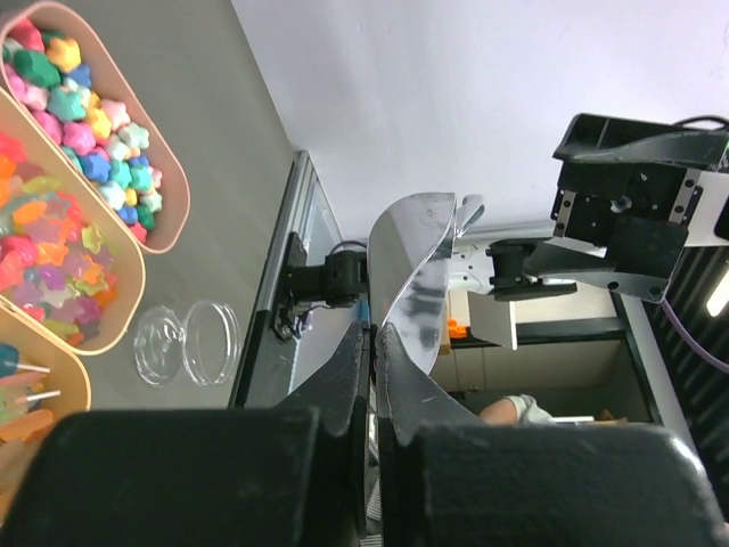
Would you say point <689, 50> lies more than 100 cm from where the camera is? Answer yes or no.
No.
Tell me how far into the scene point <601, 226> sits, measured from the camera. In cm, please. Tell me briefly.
Maybe 37.4 cm.
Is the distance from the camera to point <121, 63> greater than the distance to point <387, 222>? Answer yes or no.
Yes.
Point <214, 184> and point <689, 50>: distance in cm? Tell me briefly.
Approximately 78.7 cm.
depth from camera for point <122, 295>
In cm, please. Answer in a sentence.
I'd estimate 35.3 cm.
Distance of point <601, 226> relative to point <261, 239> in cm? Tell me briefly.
Looks like 47.5 cm.
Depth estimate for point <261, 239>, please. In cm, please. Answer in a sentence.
The depth is 68.1 cm.
